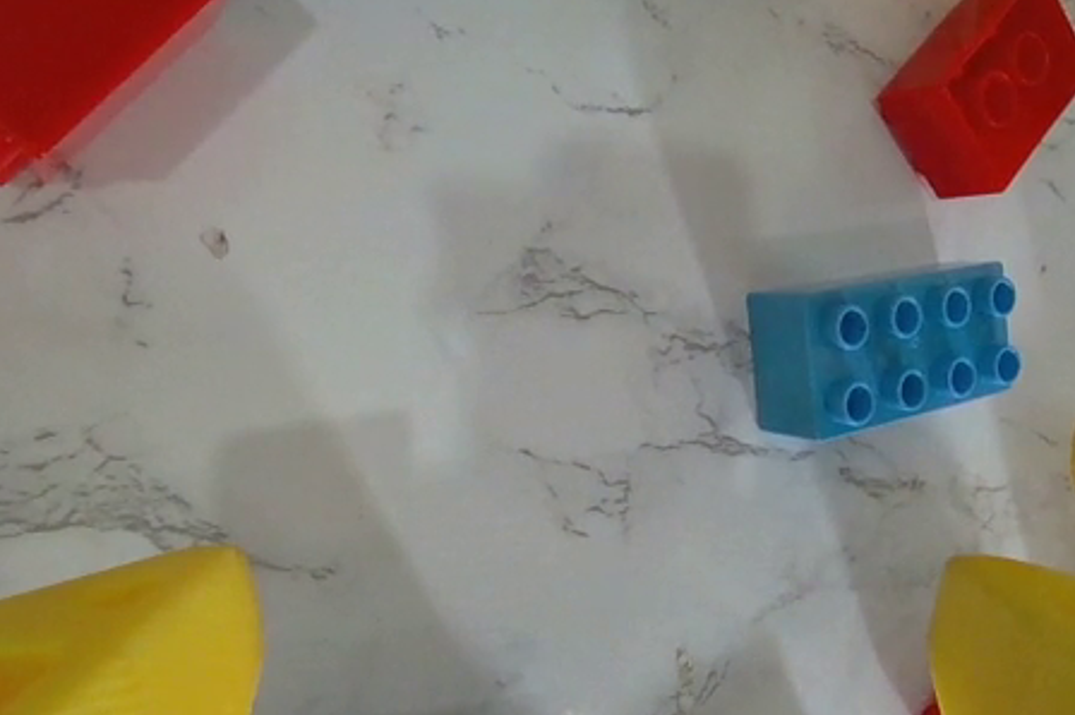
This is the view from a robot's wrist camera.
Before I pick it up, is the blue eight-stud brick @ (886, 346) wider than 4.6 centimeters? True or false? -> false
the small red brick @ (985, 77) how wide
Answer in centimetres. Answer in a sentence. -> A grasp on the small red brick @ (985, 77) requires a jaw opening of about 3.6 centimeters.
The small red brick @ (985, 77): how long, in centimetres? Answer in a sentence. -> At full length, the small red brick @ (985, 77) measures close to 5.2 centimeters.
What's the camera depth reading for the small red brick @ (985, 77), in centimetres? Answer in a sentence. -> The depth of the small red brick @ (985, 77) is 21.6 centimeters.
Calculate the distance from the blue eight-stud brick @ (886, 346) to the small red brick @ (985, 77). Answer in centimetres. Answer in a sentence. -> Measured point to point, the blue eight-stud brick @ (886, 346) and the small red brick @ (985, 77) are 6.8 centimeters apart.
